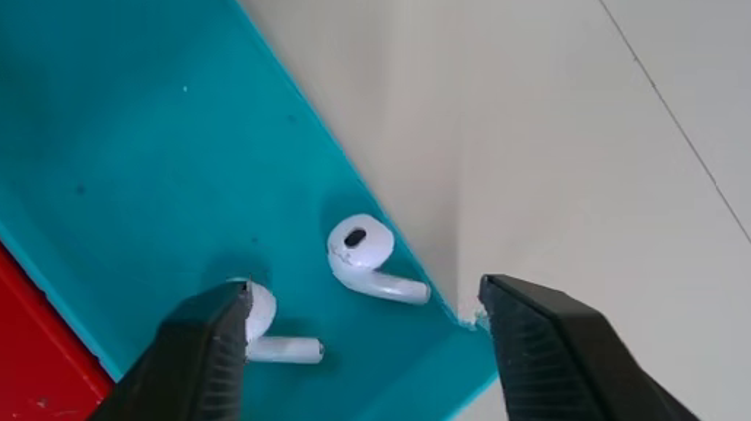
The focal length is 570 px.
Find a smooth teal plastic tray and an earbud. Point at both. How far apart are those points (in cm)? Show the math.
Smooth teal plastic tray: at (75, 147), depth: about 14.2 cm
Earbud: at (360, 245), depth: about 14.9 cm
Offset in the image plane: about 7.5 cm
Depth offset = 14.9 - 14.2 = 0.7 cm
Straight-line distance = sqrt(offset in the image plane^2 + depth offset^2) = sqrt(7.5^2 + 0.7^2) = 7.5 cm
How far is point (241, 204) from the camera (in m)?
0.154
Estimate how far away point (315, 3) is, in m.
0.152
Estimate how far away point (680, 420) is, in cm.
6.4
